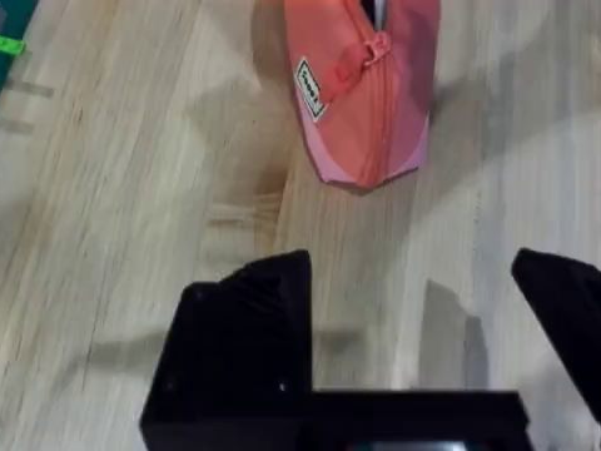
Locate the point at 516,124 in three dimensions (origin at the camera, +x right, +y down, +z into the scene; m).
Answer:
(0.166, -0.078, 0.349)

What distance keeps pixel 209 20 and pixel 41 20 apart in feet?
0.387

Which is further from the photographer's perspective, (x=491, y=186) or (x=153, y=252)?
(x=491, y=186)

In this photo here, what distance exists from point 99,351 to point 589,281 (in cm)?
26.0

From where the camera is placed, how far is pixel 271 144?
323 millimetres

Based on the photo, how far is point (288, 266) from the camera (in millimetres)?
182

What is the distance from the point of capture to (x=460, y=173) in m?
0.332

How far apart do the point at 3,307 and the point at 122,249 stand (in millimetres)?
75

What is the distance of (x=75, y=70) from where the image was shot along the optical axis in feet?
1.062

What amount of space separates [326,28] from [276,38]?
0.087m

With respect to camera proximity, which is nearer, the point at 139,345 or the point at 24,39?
the point at 139,345

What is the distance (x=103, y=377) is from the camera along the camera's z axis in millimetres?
272

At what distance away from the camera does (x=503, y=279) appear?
31.3cm

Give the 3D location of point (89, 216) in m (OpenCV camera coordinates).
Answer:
(-0.136, -0.006, 0.297)

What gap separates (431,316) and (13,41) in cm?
30.2

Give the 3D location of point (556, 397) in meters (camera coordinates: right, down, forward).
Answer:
(0.168, 0.113, 0.294)

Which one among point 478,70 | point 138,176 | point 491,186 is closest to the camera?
point 138,176

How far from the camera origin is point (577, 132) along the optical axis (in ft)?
1.155

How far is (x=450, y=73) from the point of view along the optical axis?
0.355 m

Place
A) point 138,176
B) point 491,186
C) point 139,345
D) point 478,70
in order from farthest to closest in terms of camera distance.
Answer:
point 478,70 > point 491,186 > point 138,176 > point 139,345

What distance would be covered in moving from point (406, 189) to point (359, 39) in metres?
0.117

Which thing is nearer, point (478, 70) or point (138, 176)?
point (138, 176)

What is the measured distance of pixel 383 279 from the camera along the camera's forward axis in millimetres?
304
